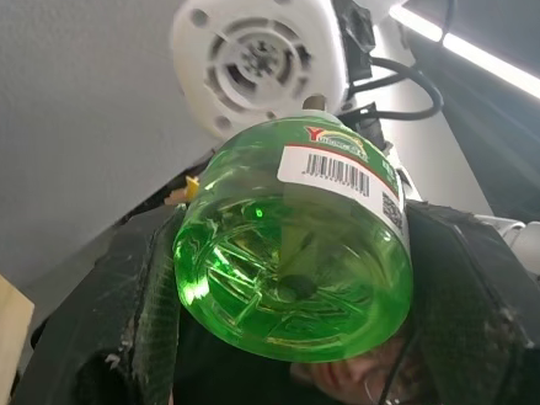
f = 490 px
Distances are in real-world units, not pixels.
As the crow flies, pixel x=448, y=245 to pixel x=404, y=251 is 0.3 in.
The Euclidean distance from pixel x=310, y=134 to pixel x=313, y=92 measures 2.6 in.
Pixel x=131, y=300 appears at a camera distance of 2.6 in.
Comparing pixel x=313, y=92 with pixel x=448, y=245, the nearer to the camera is pixel x=448, y=245.
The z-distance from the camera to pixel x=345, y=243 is 3.3 in.
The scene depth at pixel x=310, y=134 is 3.7 in.
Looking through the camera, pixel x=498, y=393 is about 2.6 in away.
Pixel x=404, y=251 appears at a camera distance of 3.3 in.
